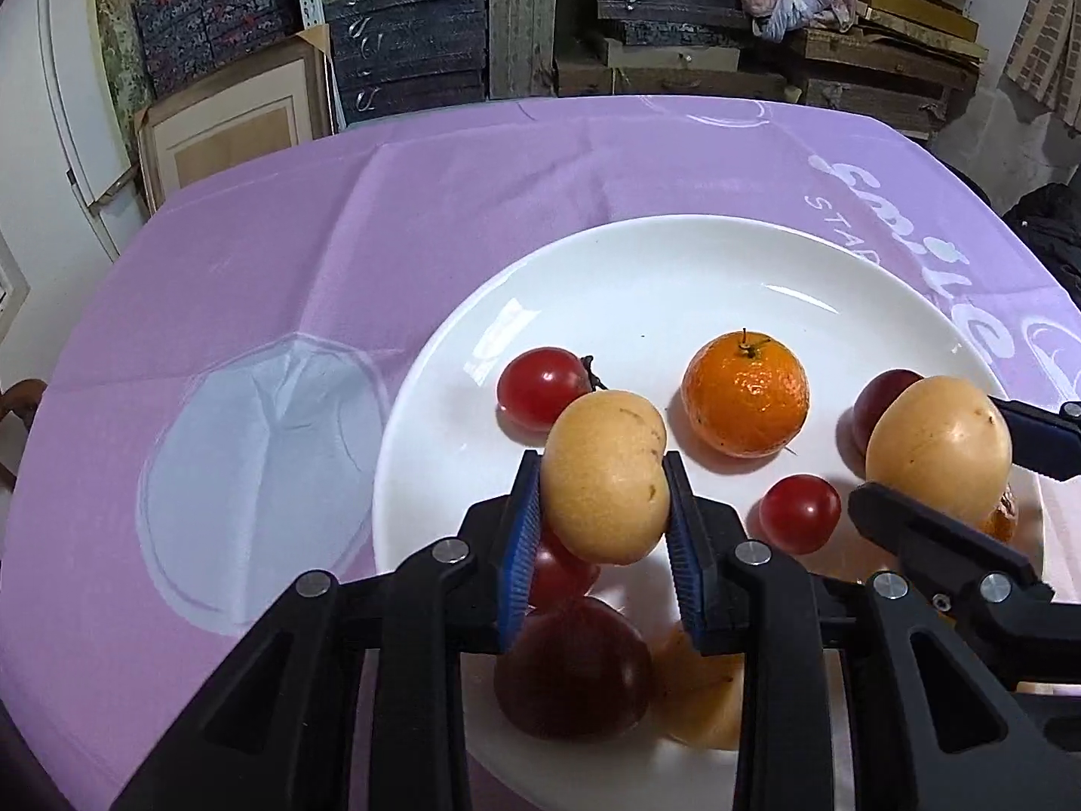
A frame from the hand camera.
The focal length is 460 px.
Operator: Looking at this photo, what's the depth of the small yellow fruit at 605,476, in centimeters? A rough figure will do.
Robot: 10 centimeters from the camera.
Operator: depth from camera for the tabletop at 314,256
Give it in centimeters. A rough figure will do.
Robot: The tabletop at 314,256 sits about 27 centimeters away.
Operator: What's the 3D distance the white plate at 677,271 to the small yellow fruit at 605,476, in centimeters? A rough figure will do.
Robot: The distance is about 14 centimeters.
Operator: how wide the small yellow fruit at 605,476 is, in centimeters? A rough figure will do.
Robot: roughly 3 centimeters
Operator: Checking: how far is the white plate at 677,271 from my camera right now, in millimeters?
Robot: I'd estimate 223 millimeters.
